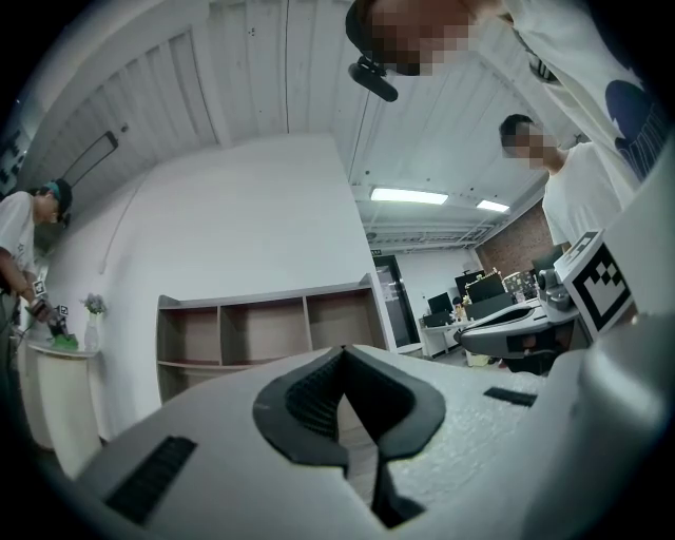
### Quick one: the spot at pixel (402, 275) or the spot at pixel (295, 207), which is farther out from the camera?
the spot at pixel (402, 275)

### How much distance separates the camera from the spot at pixel (324, 335) (cm)?
around 62.2cm

### quick q: the spot at pixel (471, 205) under 200cm from the cam? (Y/N)
N

### What depth does the camera see the spot at pixel (280, 355) at (cm)?
around 56.8cm

### Is it the spot at pixel (320, 303) or the spot at pixel (463, 289) that's farther from the camera?
the spot at pixel (463, 289)

